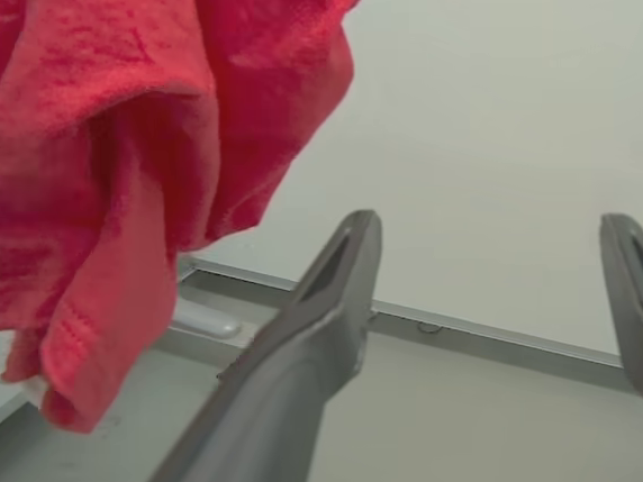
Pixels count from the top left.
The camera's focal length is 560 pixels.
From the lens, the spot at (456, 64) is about 61.7 centimetres away.
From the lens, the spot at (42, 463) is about 78.0 centimetres away.
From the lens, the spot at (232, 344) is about 81.5 centimetres away.
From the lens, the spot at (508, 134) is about 62.7 centimetres away.
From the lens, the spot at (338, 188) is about 78.4 centimetres away.
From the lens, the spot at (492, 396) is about 77.1 centimetres away.
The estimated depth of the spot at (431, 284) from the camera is 78.9 centimetres.
